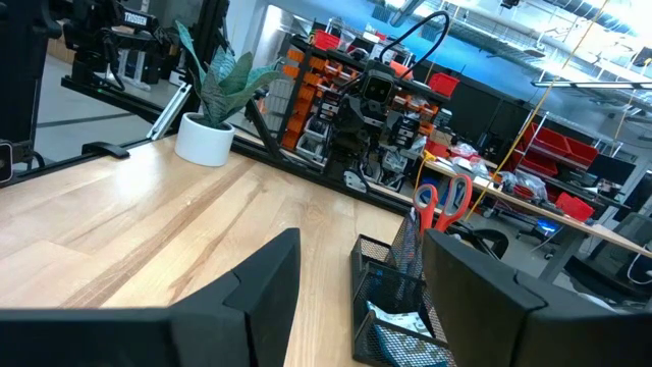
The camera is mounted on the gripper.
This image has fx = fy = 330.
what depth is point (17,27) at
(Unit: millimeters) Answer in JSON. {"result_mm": 333}
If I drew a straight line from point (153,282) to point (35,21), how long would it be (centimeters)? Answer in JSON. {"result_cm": 30.3}
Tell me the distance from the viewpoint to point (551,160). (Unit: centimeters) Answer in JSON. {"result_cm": 442.8}
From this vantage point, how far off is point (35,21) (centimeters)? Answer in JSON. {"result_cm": 34.3}
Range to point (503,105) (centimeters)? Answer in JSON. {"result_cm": 459.2}
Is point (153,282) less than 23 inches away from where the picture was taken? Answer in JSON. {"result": true}
